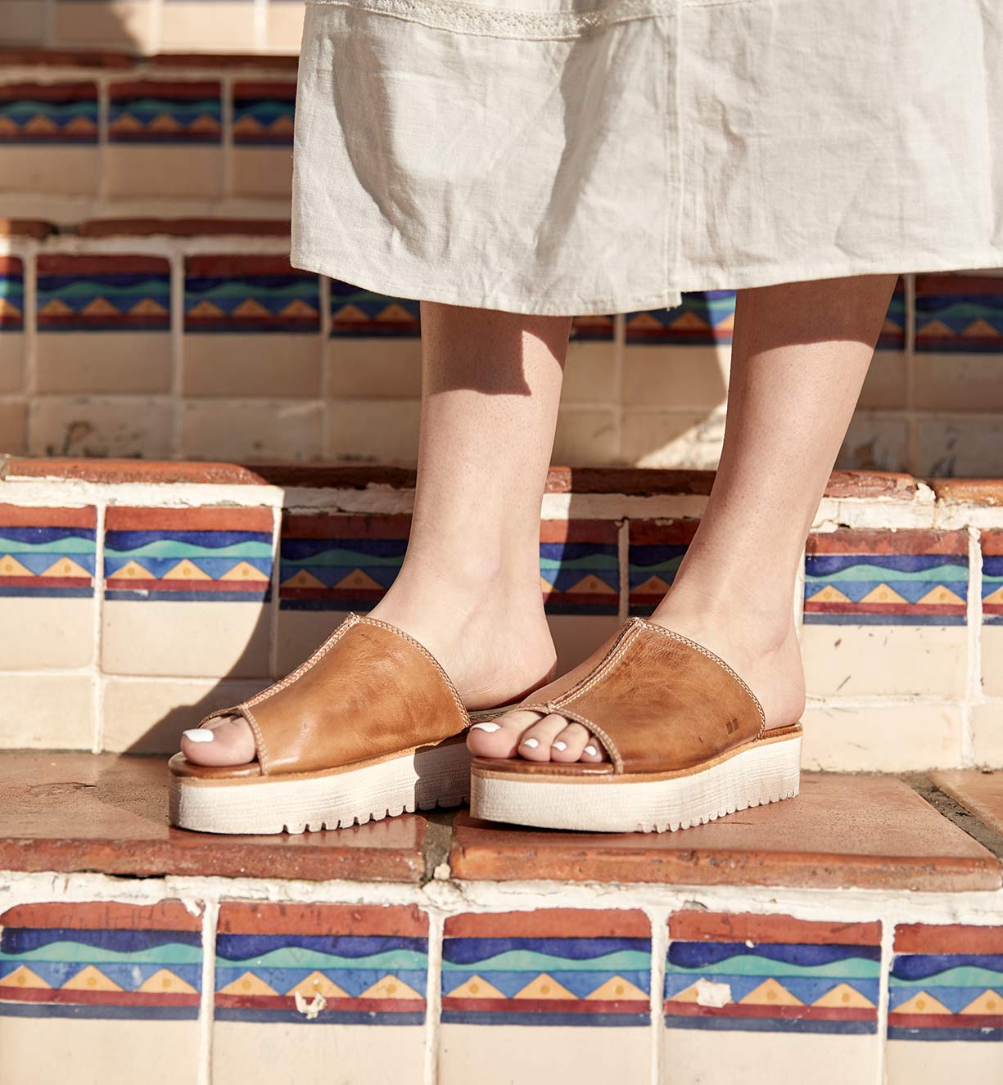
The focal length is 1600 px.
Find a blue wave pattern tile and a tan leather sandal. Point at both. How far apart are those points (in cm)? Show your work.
Blue wave pattern tile: pixel (770, 974), depth ≈ 113.0 cm
Tan leather sandal: pixel (646, 742), depth ≈ 116.4 cm
Difference in the image plane ≈ 18.1 cm
Depth difference = 116.4 - 113.0 = 3.4 cm
Distance = sqrt(difference in the image plane^2 + depth difference^2) = sqrt(18.1^2 + 3.4^2) = 18.4 cm
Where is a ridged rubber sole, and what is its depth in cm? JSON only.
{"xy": [643, 795], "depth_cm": 116.4}
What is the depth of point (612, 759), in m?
1.152
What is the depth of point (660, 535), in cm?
145.0
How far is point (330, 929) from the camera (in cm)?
113.4
